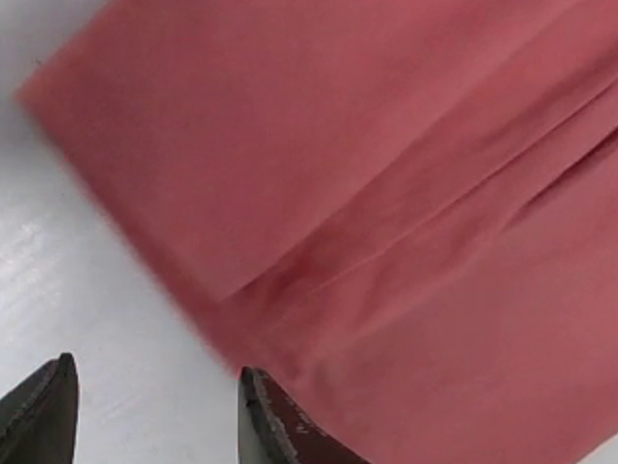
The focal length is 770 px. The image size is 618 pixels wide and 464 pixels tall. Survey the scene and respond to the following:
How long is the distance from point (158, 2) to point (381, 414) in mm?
161

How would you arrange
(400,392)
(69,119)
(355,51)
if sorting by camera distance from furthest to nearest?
(400,392)
(355,51)
(69,119)

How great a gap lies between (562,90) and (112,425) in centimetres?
17.5

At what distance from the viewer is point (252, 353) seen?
24.4 centimetres

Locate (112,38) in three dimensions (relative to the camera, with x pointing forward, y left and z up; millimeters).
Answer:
(196, 51, 50)

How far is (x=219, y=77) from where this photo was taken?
21.0 cm

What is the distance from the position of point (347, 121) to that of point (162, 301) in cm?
7.6

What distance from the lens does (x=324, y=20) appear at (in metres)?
0.212

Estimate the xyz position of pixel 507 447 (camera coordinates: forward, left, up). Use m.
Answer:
(0.307, -0.077, -0.085)

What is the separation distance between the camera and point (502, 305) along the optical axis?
279 mm

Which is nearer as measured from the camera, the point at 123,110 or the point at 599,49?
the point at 123,110

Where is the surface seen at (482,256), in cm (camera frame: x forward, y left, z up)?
(26.8, -5.7, -0.9)

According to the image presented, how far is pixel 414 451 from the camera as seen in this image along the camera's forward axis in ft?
0.950

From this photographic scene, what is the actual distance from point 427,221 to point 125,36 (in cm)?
11.3

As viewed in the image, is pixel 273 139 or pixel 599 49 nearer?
pixel 273 139

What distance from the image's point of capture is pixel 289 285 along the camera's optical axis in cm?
24.1

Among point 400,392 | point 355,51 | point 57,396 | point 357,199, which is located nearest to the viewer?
point 57,396

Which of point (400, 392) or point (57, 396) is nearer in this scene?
point (57, 396)

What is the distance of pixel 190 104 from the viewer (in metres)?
0.210

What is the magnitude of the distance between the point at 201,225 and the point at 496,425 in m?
0.149

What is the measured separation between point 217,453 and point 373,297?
2.95 inches

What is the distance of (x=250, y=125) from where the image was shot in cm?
21.9

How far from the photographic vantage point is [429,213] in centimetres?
25.3
